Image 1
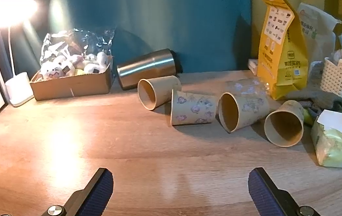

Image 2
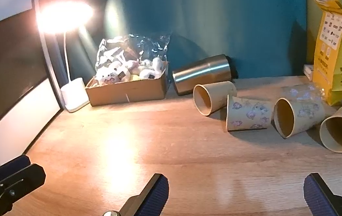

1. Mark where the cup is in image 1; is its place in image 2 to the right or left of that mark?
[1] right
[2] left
1
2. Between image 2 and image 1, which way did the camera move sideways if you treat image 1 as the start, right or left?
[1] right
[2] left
2
